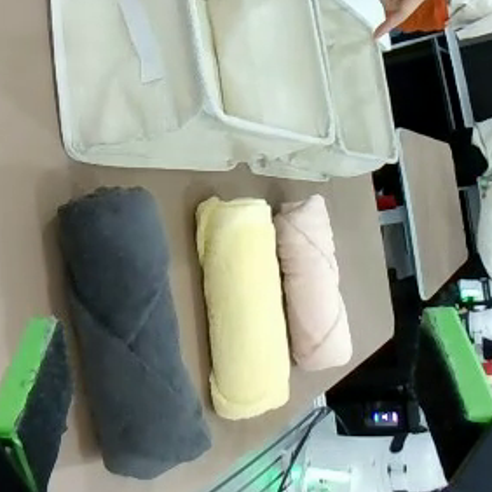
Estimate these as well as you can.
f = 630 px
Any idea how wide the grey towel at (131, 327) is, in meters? 0.075 meters
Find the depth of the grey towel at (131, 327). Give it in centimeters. 41.9 centimeters
